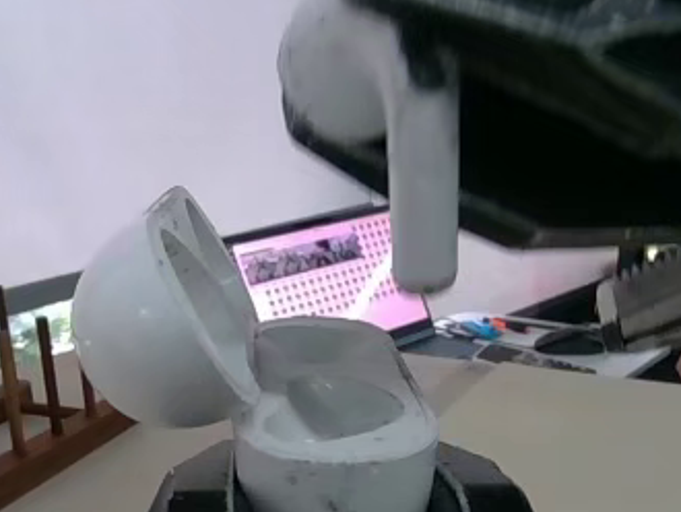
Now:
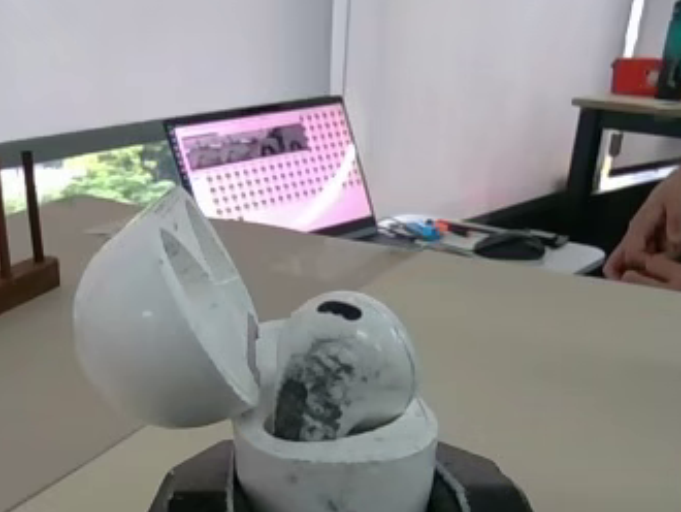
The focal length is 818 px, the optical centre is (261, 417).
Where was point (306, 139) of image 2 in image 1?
[360, 247]
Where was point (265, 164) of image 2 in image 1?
[321, 274]
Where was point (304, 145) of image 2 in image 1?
[358, 254]
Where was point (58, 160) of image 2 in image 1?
hidden
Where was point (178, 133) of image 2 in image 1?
[237, 251]
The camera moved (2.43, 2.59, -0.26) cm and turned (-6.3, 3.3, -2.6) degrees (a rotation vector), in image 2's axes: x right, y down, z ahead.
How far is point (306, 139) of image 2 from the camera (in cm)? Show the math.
Same point in image 1: (360, 247)
Lens distortion: small
Corrected for the turn = (360, 247) rotated by (6.3, -3.3, 2.6) degrees = (324, 156)
Disparity in x = 324 - 306 = 18 px
Pixels from centre = 324 - 261 = 63 px
Depth = (focal length * move right - pixels from centre * move ahead) / disparity = (818 * 2.43 - 63 * (-0.26)) / 18 = (1987.74 - (-16.38)) / 18 = 2004.12 / 18 = 111.3 cm
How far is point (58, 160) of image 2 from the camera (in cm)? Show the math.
Same point in image 1: hidden, so can't triangulate
Estimated depth ~ 90.9 cm
